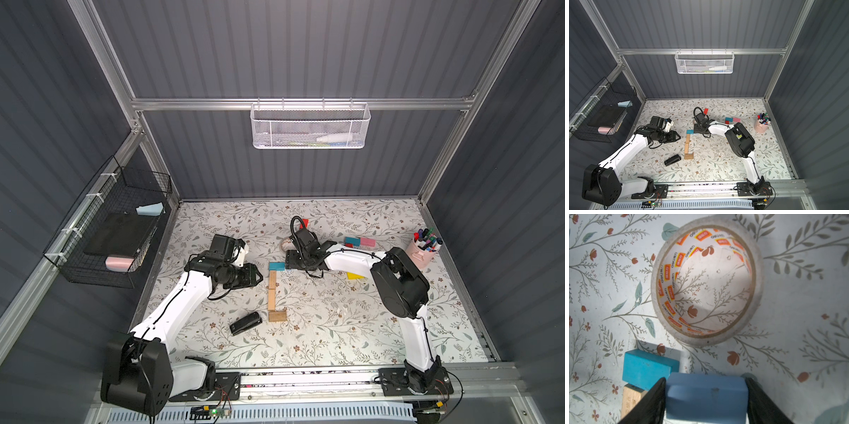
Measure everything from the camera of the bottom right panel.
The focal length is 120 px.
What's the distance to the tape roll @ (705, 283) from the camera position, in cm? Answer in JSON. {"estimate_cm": 11.5}
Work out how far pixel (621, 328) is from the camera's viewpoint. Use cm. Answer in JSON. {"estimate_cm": 14.9}
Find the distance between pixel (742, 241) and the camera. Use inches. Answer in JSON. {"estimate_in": 3.2}
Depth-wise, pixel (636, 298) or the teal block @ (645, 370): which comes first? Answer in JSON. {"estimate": "teal block @ (645, 370)"}
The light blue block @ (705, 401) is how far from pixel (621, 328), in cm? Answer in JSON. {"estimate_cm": 13.5}
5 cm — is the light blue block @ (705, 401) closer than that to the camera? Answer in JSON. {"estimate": false}
